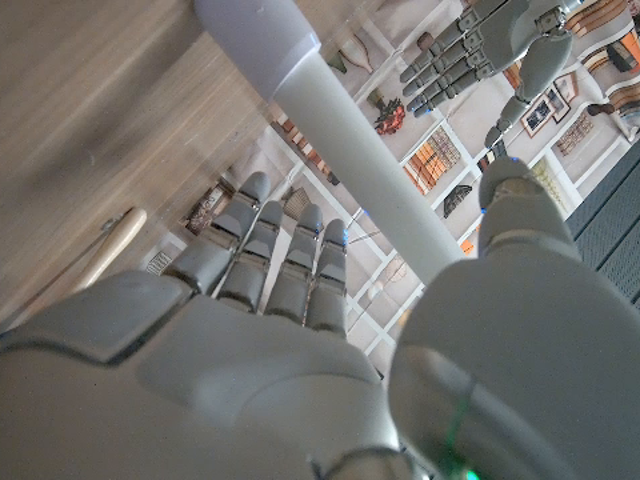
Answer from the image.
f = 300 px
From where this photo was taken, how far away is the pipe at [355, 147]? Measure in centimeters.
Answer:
Its depth is about 13.7 centimeters.
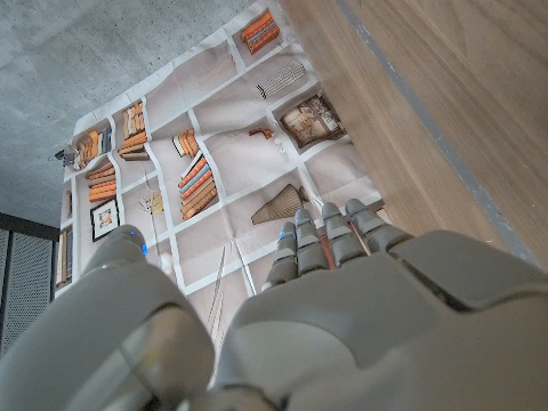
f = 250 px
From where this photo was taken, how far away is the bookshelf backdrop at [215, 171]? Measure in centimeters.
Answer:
Its depth is about 67.2 centimeters.
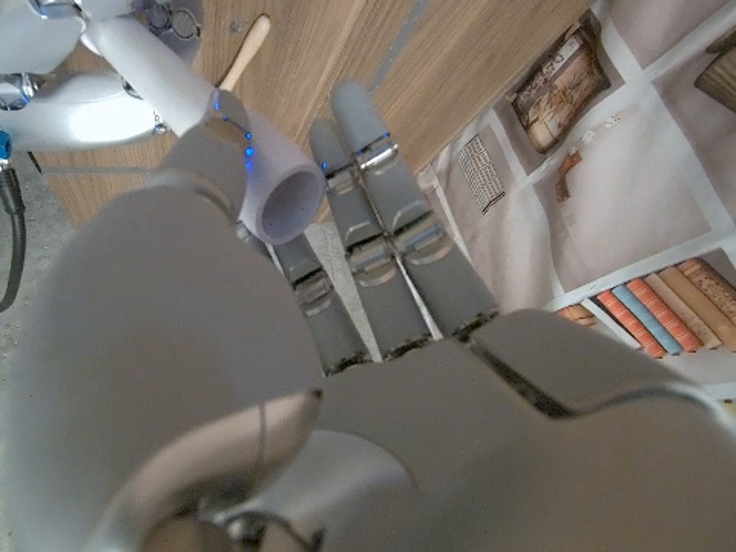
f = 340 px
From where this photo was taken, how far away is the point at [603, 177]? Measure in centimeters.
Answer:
Its depth is about 54.7 centimeters.
